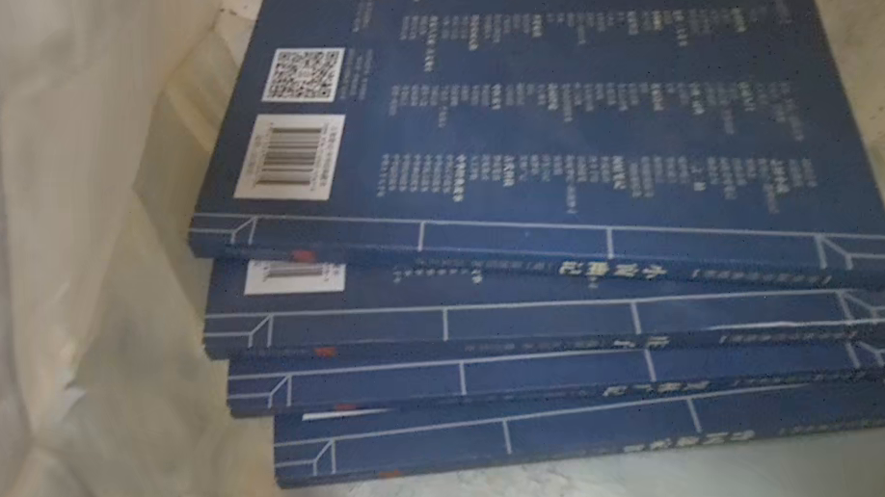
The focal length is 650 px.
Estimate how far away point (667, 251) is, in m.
0.16
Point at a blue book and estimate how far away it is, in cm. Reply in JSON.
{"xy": [517, 109], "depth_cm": 18.8}
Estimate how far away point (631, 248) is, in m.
0.16
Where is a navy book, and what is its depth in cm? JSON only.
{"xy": [292, 386], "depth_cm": 17.8}
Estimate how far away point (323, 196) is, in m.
0.18
